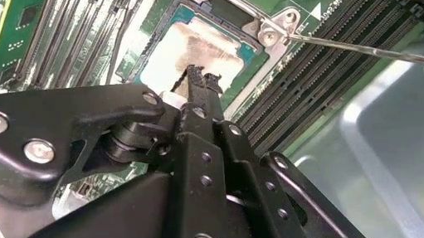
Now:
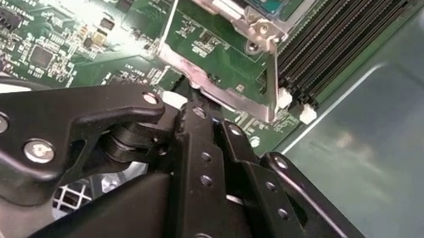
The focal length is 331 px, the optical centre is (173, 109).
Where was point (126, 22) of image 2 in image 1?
hidden
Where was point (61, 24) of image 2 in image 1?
hidden
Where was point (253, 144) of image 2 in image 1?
hidden
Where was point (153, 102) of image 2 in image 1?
on the gripper
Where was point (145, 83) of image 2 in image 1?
hidden
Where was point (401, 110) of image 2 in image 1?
hidden
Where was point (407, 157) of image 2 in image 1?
out of view
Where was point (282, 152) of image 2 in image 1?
hidden
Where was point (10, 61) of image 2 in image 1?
out of view
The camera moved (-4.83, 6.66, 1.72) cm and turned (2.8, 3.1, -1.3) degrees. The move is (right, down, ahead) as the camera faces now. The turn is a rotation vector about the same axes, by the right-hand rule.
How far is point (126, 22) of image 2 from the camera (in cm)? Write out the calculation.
Same point in image 1: hidden, so can't triangulate
Depth: about 18.3 cm
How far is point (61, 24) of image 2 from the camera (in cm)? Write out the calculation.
Same point in image 1: hidden, so can't triangulate
Depth: about 18.3 cm
